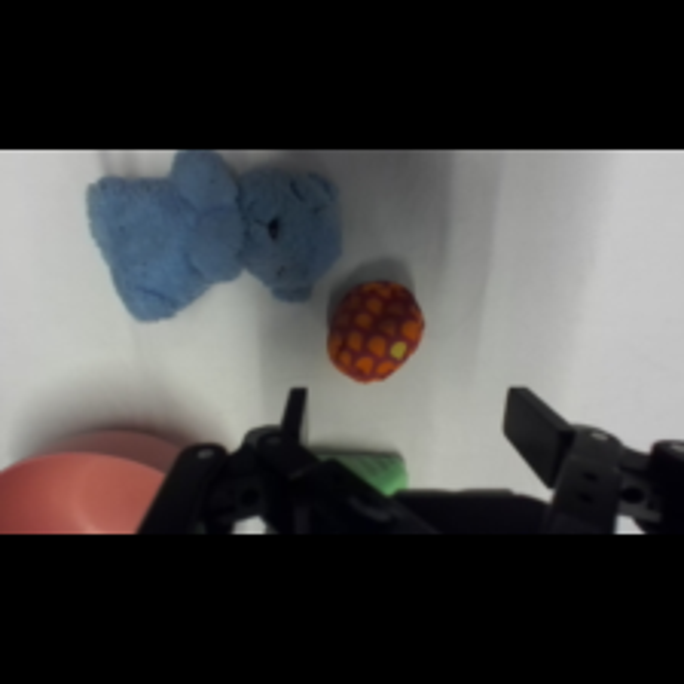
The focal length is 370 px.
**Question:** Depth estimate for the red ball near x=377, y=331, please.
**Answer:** Approximately 8.6 in.

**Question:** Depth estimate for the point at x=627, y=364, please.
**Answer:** Approximately 11.5 in.

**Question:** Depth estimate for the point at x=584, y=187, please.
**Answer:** Approximately 9.7 in.

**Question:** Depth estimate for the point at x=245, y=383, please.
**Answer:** Approximately 10.8 in.

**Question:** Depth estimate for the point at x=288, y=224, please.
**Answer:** Approximately 7.7 in.

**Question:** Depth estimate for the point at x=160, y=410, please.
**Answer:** Approximately 10.9 in.

